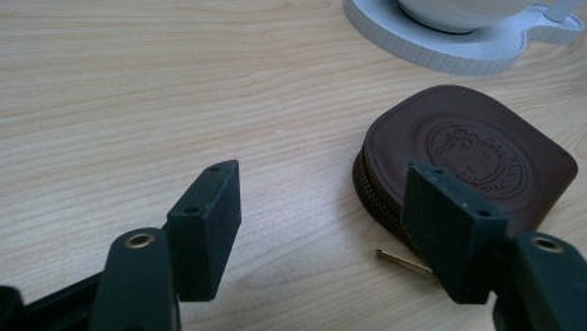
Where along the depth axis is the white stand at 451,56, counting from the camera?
approximately 23.7cm
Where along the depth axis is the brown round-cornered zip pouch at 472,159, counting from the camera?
approximately 14.7cm
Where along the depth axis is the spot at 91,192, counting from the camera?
approximately 13.7cm
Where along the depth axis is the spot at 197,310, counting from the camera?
approximately 11.5cm
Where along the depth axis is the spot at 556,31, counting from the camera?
approximately 30.6cm
